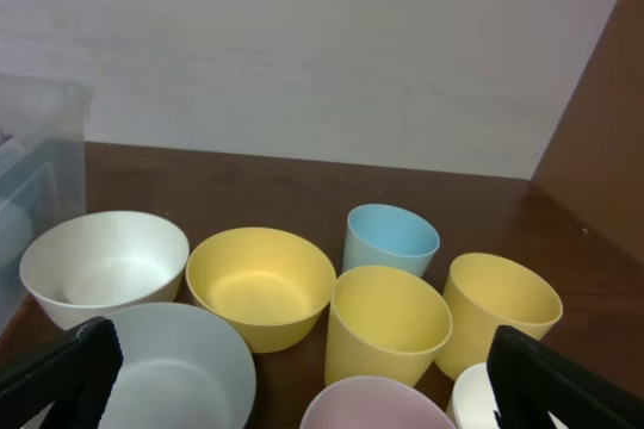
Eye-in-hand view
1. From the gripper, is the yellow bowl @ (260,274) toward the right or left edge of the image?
left
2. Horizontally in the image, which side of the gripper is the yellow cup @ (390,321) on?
right
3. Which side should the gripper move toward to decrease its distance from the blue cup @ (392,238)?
right
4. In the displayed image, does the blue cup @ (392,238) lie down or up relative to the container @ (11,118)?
down
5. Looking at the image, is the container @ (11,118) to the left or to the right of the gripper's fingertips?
left
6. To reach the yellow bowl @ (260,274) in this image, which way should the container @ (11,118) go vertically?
down
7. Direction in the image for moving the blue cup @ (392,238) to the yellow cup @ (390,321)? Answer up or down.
down
